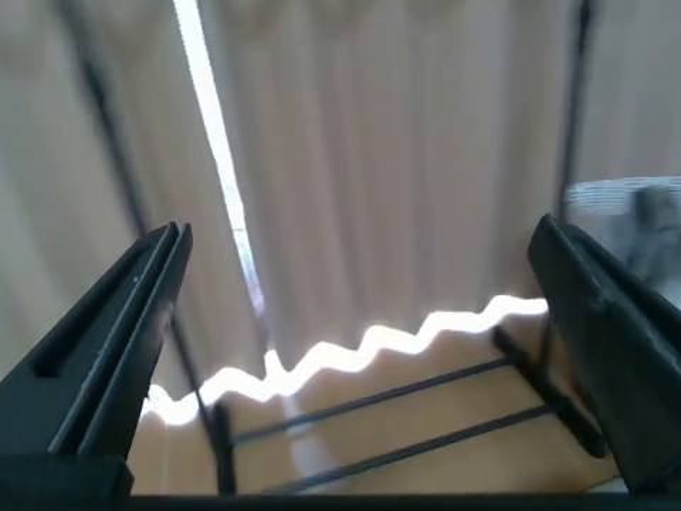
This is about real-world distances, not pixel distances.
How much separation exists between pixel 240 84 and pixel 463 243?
0.64 m

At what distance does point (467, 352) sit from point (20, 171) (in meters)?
1.05

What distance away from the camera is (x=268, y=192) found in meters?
0.97

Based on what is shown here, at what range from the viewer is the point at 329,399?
110.3 centimetres

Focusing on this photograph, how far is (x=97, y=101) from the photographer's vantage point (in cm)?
79.6

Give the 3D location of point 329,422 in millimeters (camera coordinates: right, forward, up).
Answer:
(-24, 1048, -376)

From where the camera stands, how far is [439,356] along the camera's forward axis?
1.19 m

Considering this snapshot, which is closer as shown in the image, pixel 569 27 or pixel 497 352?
pixel 569 27

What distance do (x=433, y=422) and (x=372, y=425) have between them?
5.26 inches

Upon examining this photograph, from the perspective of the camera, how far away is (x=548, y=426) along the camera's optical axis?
0.99m

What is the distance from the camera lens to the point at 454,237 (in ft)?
3.77

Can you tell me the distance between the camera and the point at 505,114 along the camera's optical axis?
1.02m

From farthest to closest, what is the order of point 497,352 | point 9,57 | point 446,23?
point 497,352, point 446,23, point 9,57

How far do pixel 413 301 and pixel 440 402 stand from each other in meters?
0.26

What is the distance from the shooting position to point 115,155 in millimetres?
843

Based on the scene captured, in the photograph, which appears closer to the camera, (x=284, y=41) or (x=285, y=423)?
(x=284, y=41)

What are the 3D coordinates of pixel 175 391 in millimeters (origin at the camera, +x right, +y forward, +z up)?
(-403, 1124, -332)

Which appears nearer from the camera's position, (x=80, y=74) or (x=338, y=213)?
(x=80, y=74)

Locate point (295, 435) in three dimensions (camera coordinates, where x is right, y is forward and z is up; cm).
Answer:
(-9.9, 102.8, -39.9)

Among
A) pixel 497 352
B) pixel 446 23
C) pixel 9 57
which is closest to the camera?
pixel 9 57

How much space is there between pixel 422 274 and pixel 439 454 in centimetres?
41.9

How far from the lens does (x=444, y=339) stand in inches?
48.48

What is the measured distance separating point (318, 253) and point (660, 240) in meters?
0.64
